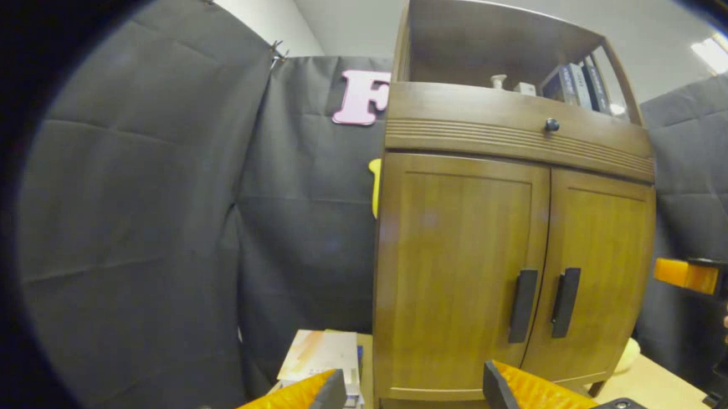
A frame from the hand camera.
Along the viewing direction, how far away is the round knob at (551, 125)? 38.4 cm
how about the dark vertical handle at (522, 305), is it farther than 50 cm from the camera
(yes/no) No
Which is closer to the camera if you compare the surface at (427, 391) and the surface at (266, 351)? The surface at (427, 391)
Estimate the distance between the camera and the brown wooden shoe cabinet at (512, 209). 40.8 cm
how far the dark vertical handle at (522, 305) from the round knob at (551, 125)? 37.9 cm
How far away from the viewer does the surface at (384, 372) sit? 43.5 cm
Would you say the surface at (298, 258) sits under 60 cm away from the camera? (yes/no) No
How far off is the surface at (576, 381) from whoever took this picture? 32.8 cm
